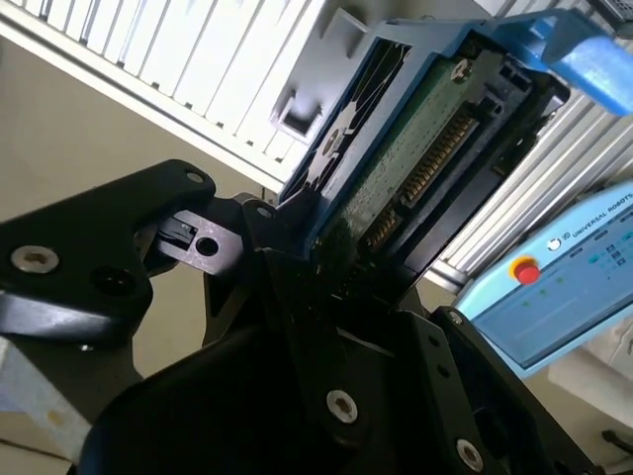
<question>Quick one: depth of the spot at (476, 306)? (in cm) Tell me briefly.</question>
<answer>Along the camera's viewing axis, the spot at (476, 306) is 55.4cm out.</answer>
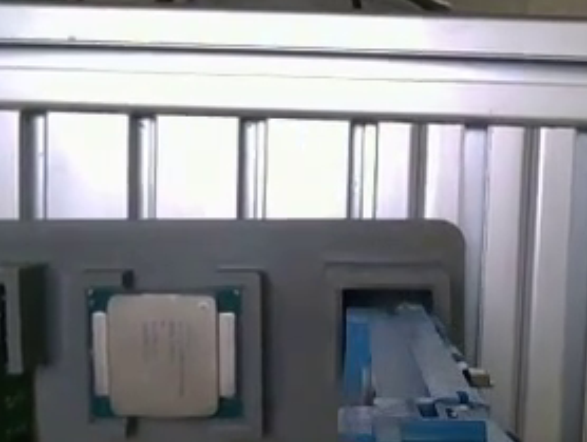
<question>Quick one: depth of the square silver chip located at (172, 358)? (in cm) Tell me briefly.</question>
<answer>Along the camera's viewing axis, the square silver chip located at (172, 358) is 28.3cm out.</answer>
